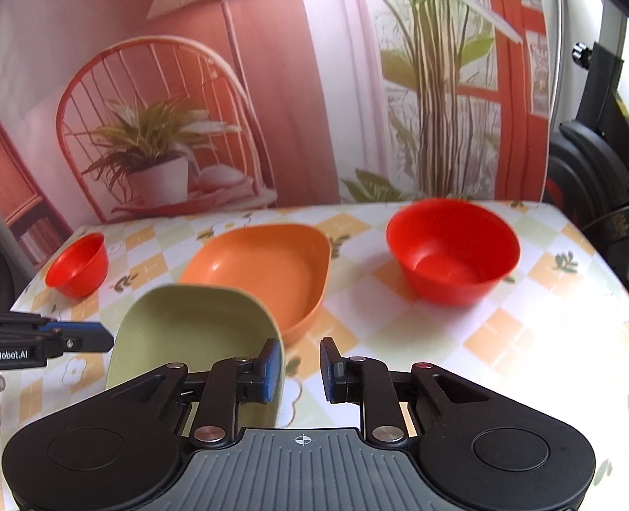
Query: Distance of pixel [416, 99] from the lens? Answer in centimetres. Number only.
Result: 40.7
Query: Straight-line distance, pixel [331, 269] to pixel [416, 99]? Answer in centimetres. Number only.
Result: 31.1
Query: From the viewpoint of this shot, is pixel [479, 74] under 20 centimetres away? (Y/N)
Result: N.
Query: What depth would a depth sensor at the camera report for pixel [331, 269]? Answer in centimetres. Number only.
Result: 30.4
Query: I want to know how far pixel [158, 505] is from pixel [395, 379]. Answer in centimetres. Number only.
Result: 7.4
